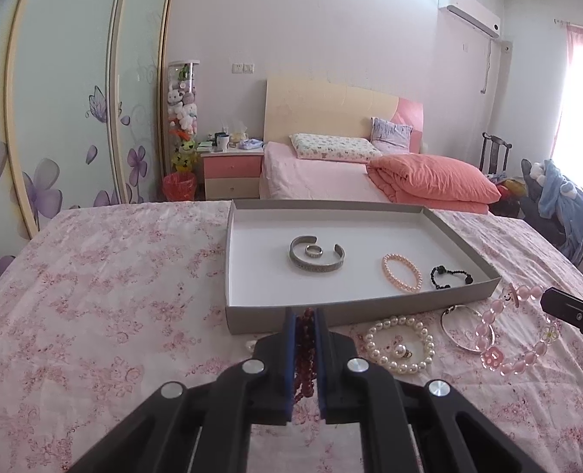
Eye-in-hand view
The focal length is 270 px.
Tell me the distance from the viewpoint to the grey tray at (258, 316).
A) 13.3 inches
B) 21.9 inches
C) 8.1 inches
C

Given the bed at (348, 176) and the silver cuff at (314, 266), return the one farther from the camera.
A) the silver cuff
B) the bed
B

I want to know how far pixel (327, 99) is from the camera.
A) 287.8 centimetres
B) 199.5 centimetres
B

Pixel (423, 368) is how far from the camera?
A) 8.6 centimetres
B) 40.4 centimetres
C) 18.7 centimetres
C

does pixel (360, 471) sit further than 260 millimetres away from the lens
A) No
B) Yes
A

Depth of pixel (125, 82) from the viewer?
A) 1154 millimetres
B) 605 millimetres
A

